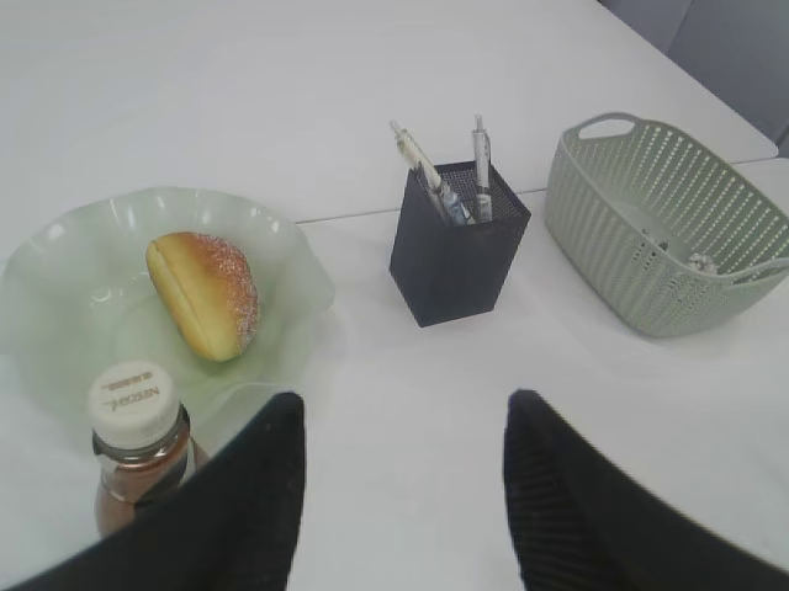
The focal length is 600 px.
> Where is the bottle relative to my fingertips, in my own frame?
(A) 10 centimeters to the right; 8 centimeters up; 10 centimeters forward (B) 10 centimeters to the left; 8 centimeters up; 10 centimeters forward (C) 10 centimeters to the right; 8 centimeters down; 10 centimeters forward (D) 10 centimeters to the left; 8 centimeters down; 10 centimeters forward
D
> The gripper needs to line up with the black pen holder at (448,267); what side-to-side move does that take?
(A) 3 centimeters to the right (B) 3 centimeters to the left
A
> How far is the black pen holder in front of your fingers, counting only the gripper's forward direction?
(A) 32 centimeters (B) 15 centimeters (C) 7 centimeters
A
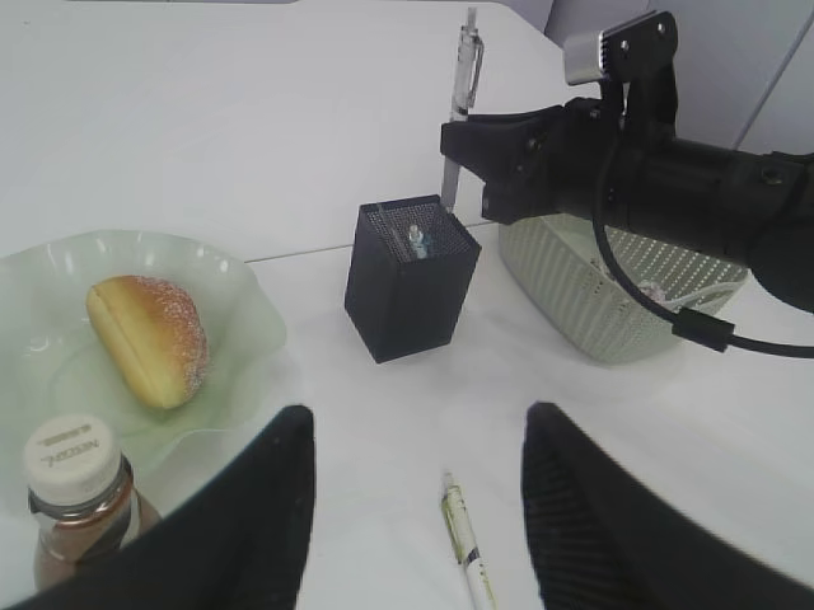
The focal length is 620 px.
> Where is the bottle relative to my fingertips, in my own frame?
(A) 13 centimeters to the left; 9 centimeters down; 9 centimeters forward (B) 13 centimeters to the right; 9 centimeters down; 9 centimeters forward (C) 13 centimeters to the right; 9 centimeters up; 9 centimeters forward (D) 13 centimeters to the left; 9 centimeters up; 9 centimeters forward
A
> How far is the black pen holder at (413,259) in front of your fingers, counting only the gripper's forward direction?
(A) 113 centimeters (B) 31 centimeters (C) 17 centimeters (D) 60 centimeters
B
